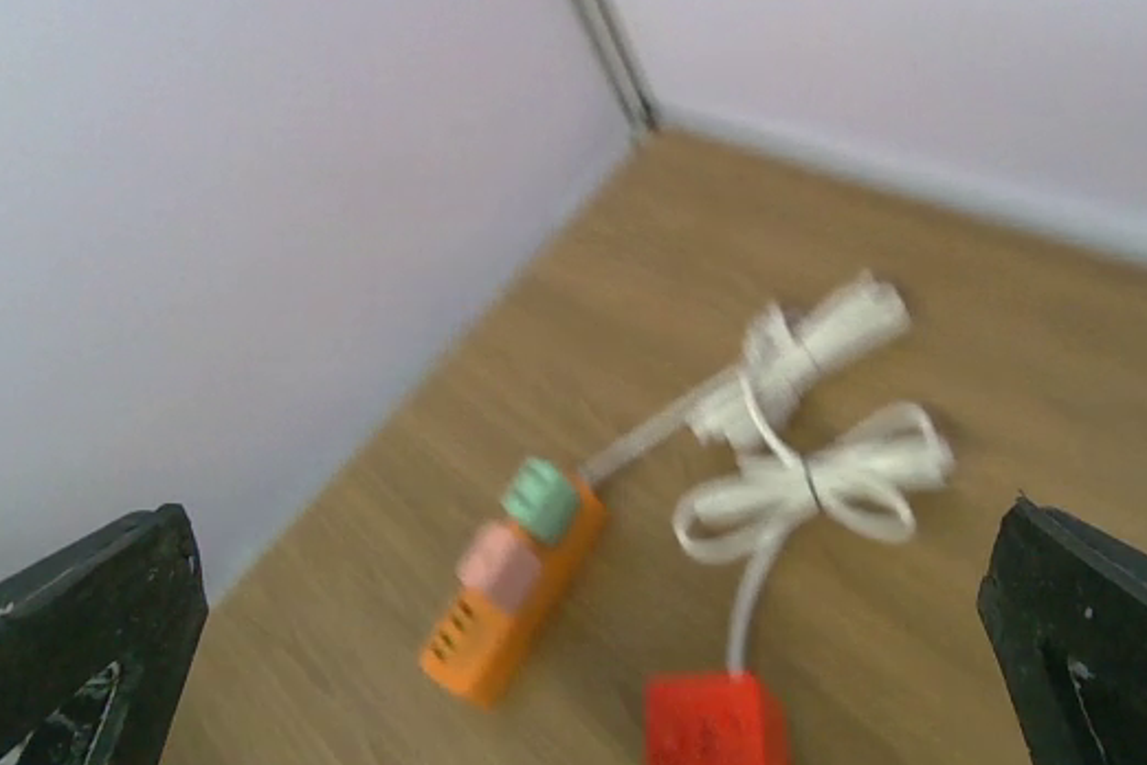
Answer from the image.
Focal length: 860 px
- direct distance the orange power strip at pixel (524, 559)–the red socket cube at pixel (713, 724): 17.9 centimetres.
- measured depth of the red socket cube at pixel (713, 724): 42.0 centimetres.
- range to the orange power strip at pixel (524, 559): 56.2 centimetres.
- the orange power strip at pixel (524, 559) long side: 15.6 centimetres.
